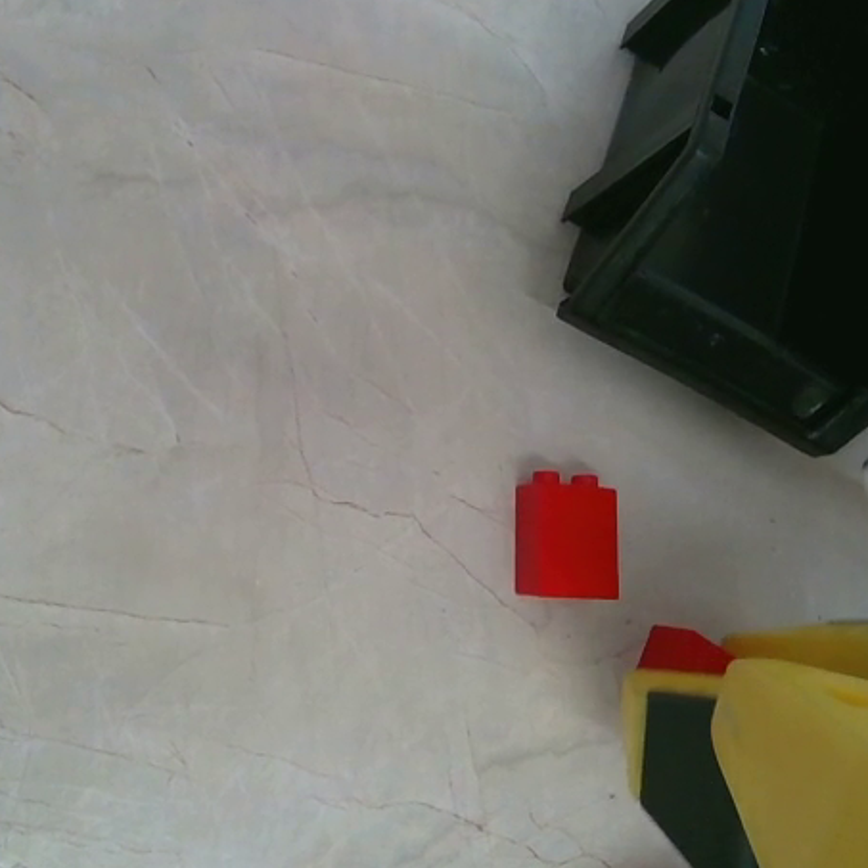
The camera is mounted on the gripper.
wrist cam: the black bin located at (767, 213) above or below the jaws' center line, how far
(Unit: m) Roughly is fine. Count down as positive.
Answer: -0.01
